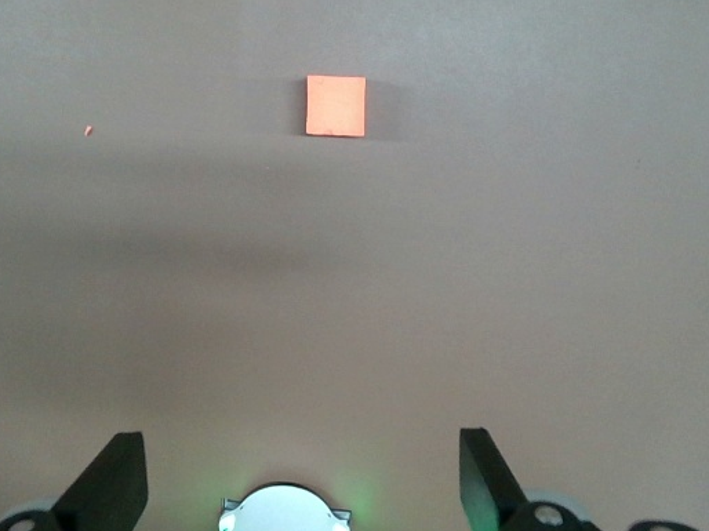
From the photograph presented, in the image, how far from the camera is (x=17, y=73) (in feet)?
1.973

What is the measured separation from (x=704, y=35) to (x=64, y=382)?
2.977 ft

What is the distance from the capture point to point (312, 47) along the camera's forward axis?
1.950 feet

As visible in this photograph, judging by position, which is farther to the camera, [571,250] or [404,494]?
[404,494]

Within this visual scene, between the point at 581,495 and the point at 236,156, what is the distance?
2.217ft

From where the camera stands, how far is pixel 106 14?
58.1cm

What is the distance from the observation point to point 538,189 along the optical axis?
64.4 cm

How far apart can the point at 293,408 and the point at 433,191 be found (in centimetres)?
35.4

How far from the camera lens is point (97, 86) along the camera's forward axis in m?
0.607

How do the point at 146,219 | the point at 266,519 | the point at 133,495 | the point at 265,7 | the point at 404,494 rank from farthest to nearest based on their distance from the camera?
the point at 404,494 → the point at 266,519 → the point at 146,219 → the point at 265,7 → the point at 133,495

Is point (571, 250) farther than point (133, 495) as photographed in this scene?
Yes

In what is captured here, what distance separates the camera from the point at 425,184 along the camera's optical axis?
25.32 inches

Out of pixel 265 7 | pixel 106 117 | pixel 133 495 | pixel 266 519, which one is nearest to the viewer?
pixel 133 495

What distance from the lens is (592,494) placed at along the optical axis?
78.6 centimetres

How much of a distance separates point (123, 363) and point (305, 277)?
0.925 feet

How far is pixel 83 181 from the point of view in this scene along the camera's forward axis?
2.107 ft

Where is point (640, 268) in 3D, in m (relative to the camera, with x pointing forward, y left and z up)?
(0.676, -0.358, -0.003)

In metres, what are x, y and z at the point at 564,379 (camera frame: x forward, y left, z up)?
(0.727, -0.281, -0.153)

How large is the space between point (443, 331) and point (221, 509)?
0.430 metres

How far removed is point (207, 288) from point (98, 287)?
14.4cm

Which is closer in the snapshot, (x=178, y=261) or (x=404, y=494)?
(x=178, y=261)

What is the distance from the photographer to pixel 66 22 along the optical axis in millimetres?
584

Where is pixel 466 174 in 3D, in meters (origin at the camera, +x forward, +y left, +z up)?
(0.639, -0.134, 0.109)
